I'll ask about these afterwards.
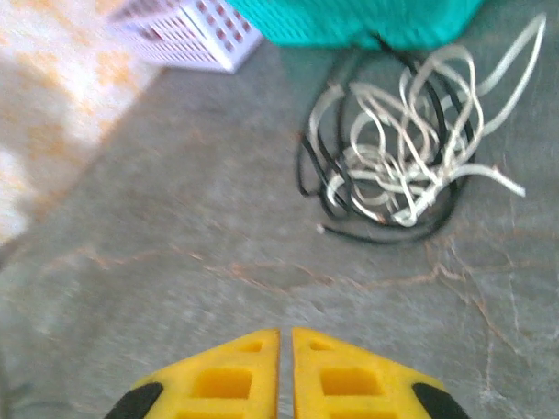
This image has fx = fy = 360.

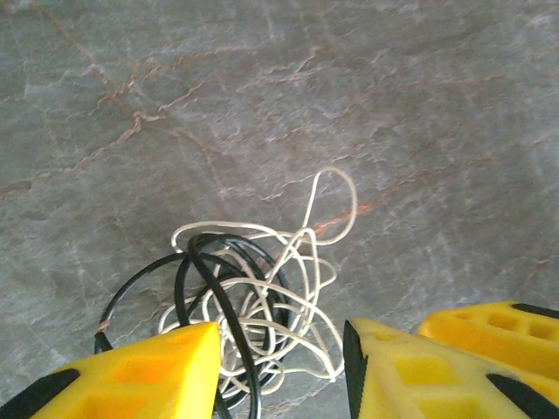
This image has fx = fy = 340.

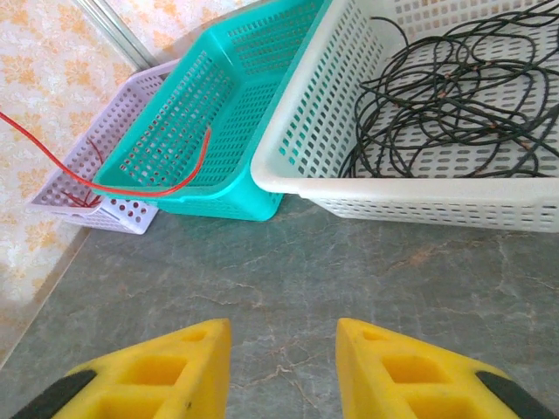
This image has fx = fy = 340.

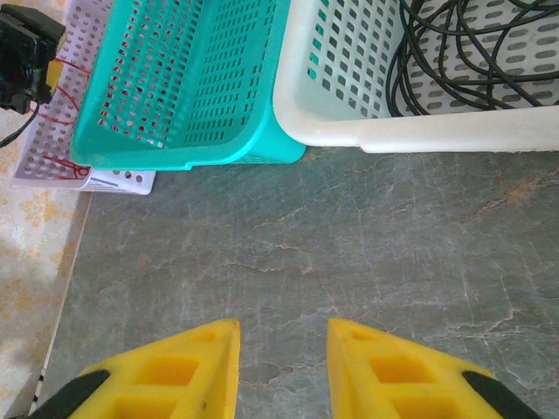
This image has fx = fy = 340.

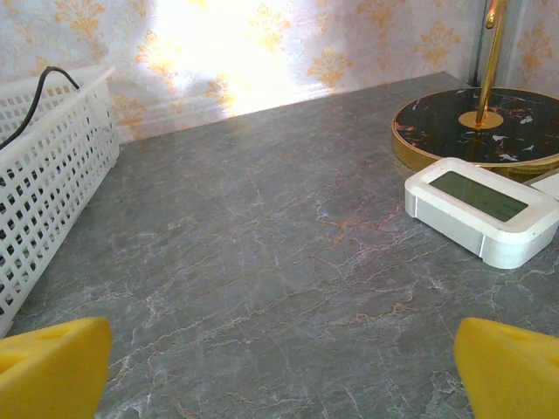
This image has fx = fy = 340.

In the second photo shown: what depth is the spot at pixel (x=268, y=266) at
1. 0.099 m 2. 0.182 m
2.
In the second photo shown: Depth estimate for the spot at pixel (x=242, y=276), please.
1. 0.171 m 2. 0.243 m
1.
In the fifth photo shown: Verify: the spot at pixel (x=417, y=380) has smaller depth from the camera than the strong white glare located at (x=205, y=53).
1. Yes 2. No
1.
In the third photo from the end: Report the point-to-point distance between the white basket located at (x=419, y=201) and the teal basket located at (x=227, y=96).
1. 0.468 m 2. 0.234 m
1.
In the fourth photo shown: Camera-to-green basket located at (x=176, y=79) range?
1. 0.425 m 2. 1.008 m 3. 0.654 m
1.
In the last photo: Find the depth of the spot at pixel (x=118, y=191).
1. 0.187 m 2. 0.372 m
2.
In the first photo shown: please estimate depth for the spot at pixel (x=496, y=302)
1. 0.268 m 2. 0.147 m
2.
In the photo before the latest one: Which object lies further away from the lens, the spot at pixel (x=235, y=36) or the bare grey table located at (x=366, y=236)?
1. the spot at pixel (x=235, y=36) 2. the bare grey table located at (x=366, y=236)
1.
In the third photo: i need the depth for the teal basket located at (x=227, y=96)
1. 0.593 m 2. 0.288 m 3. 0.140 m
1.
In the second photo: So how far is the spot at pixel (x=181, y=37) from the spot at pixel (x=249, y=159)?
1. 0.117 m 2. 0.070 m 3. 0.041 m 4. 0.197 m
2.
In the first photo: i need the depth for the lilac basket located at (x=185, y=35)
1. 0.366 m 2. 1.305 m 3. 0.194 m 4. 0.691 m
1.
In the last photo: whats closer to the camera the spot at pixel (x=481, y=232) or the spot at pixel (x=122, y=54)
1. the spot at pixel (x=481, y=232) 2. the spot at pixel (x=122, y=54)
1.
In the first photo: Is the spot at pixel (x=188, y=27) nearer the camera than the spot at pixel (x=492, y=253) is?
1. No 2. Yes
1.
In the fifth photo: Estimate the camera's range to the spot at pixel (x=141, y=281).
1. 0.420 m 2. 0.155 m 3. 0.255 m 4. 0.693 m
3.
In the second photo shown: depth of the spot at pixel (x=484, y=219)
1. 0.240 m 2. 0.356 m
1.
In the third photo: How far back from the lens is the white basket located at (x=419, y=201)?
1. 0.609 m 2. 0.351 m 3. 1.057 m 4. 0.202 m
4.
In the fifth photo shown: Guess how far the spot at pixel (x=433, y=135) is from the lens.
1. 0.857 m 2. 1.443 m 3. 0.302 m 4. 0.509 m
3.
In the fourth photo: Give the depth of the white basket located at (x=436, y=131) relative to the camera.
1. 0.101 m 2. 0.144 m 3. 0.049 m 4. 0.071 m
2.
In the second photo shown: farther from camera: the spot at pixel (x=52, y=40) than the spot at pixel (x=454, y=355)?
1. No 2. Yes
2.
